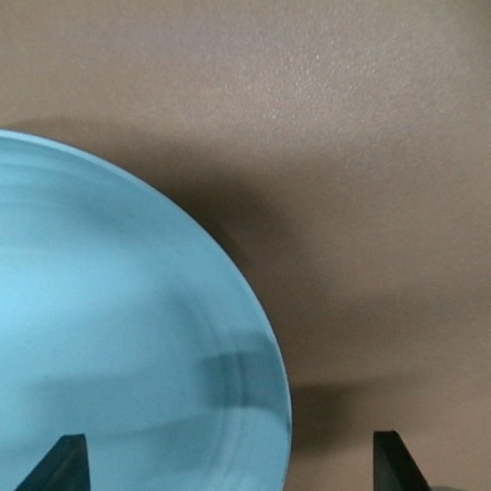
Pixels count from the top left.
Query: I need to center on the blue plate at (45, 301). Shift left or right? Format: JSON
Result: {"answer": "left"}
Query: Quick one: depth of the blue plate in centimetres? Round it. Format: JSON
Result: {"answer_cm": 17}
